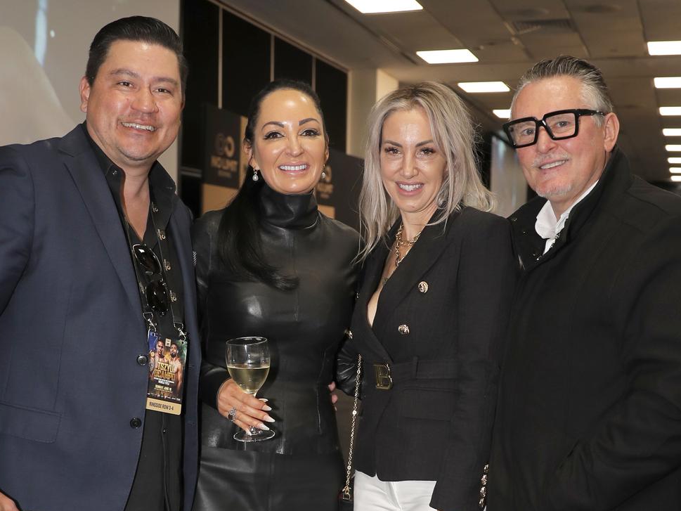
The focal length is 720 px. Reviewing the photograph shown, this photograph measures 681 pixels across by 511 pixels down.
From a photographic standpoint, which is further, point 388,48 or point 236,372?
point 388,48

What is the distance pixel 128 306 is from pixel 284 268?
659mm

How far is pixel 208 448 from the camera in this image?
2.28 metres

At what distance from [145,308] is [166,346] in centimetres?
12

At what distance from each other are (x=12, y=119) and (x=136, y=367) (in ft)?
12.2

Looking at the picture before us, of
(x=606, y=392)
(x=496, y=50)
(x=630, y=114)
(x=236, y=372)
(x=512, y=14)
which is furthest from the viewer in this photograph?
(x=630, y=114)

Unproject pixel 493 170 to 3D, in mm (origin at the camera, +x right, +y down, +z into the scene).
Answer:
(3831, -2135, 18106)

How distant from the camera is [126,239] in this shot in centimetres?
192

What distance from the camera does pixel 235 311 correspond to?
2.33 meters

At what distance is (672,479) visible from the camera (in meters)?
1.60

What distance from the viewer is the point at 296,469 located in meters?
2.28

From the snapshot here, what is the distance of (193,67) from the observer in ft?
25.1

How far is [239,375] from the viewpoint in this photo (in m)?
2.03

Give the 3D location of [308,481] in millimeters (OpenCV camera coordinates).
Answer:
(-100, 716, 2286)

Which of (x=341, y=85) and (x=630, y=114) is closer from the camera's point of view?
(x=341, y=85)

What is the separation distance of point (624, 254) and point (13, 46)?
469 centimetres

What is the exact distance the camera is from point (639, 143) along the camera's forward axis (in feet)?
56.5

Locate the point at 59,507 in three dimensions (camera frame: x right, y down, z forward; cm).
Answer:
(-69, 62, 177)

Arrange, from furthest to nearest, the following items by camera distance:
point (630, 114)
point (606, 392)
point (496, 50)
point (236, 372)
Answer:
point (630, 114)
point (496, 50)
point (236, 372)
point (606, 392)

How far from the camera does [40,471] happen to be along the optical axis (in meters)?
1.75

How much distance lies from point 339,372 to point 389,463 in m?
0.58

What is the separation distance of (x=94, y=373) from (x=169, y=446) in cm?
35

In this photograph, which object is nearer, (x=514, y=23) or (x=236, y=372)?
(x=236, y=372)
